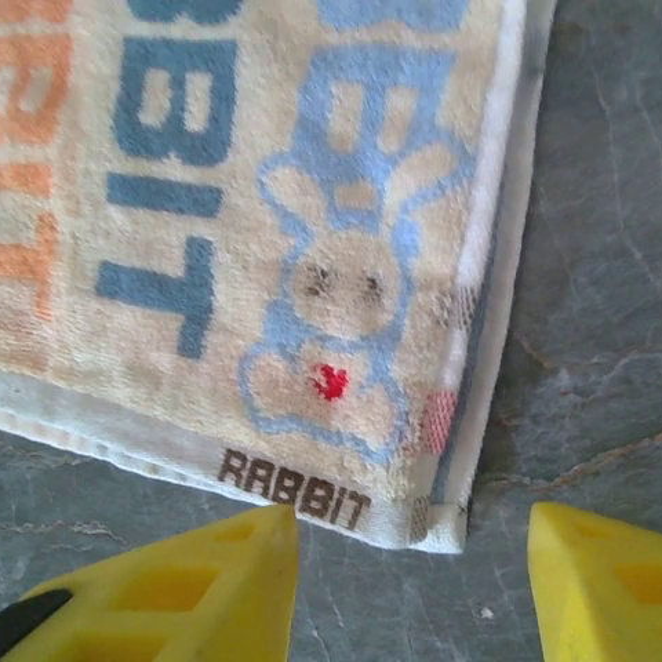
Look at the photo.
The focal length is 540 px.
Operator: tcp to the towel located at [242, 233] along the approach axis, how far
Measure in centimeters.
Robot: 7.3 centimeters
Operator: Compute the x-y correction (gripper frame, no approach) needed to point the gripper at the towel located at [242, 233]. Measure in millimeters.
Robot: 46 millimeters left and 32 millimeters up
